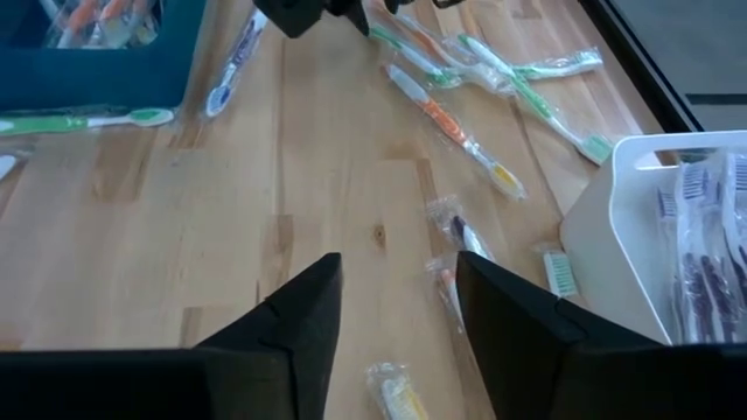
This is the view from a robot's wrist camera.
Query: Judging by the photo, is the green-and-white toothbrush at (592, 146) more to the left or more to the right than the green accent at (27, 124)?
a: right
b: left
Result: a: right
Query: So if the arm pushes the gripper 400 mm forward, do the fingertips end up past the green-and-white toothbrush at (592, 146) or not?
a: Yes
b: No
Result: a: Yes
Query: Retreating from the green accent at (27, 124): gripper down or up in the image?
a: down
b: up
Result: a: down
